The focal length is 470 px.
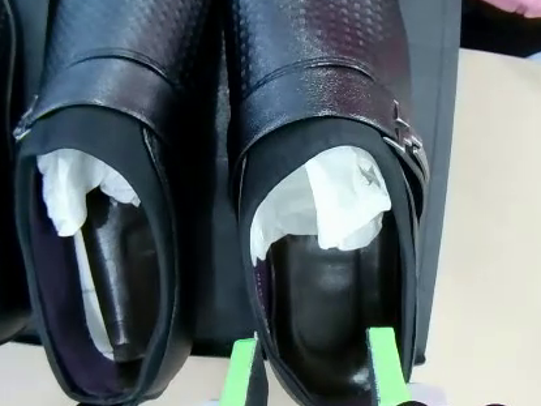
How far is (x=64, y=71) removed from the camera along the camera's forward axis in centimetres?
16.8

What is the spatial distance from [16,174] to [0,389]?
257mm

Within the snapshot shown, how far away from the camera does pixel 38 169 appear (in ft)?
0.59

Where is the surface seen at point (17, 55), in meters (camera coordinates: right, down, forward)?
(-0.143, -0.084, 0.231)

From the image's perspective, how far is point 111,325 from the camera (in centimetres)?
22.5

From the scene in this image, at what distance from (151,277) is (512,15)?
14.81 inches

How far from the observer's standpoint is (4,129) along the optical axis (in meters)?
0.22

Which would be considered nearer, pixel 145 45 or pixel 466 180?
pixel 145 45

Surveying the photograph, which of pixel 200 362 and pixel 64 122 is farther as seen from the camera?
pixel 200 362

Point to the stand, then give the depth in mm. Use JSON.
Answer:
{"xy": [433, 68], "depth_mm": 236}

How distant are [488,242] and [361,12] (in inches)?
8.56

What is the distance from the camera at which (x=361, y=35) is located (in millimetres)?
176

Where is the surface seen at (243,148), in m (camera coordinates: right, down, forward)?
(-0.010, -0.020, 0.167)

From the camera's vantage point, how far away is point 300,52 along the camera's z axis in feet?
0.56

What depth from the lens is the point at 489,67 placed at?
13.34 inches

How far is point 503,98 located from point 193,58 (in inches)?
10.19

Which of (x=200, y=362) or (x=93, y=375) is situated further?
(x=200, y=362)

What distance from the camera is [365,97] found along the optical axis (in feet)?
0.52
